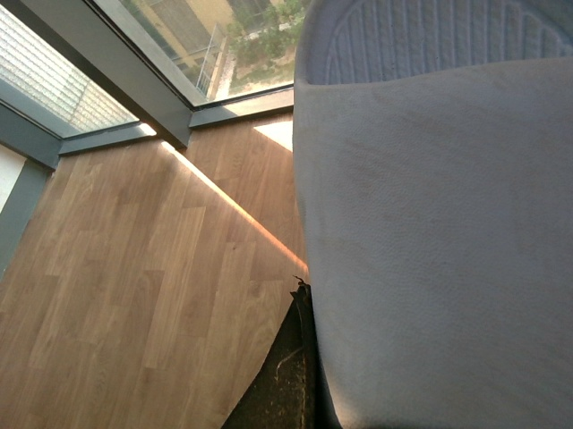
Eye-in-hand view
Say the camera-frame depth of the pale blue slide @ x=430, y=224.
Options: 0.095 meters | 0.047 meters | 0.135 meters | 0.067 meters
0.067 meters

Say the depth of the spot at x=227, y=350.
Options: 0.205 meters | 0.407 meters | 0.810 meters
0.810 meters

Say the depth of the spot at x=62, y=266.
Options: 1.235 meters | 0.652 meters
1.235 meters

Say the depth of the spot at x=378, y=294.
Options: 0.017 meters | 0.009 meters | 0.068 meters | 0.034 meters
0.068 meters

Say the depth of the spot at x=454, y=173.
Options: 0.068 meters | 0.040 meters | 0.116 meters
0.068 meters

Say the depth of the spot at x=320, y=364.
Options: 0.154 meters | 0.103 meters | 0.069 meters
0.069 meters

